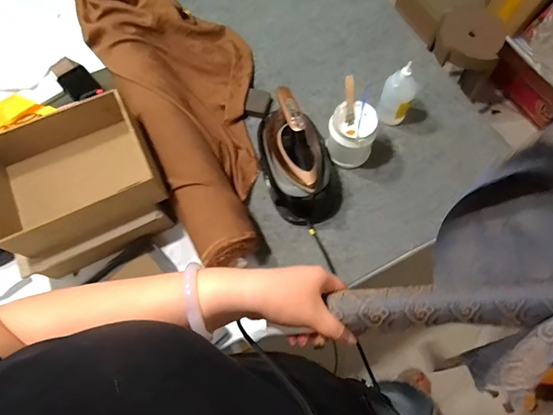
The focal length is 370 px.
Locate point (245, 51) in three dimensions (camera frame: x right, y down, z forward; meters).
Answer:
(-0.083, -0.439, 1.064)

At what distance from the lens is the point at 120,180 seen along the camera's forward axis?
0.849m

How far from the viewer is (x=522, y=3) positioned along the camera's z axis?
58.49 inches

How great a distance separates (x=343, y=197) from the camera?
91.4 centimetres

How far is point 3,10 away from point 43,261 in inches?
33.74

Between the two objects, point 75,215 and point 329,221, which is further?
point 329,221

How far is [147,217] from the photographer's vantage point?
79.7 cm

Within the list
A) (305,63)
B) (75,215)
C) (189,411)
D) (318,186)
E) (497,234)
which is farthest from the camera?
(305,63)

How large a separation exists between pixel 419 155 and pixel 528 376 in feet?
2.133

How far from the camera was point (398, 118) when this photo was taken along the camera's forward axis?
3.107 ft

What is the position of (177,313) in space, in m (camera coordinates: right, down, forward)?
(-0.094, 0.103, 0.374)

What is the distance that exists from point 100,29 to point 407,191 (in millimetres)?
863

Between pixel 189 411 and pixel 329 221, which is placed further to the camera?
pixel 329 221

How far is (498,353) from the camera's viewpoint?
44.0cm

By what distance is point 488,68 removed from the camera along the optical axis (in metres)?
1.428

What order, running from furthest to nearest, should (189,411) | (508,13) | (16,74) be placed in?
(508,13) > (16,74) > (189,411)

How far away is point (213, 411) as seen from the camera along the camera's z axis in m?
0.242

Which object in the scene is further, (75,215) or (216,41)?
(216,41)

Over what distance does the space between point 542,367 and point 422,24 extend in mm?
2003

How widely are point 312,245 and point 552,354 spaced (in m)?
0.532

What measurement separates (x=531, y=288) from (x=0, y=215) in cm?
88.7

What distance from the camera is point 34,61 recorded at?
1279 millimetres

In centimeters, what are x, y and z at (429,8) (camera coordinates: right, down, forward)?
(80.6, -104.5, 190.1)
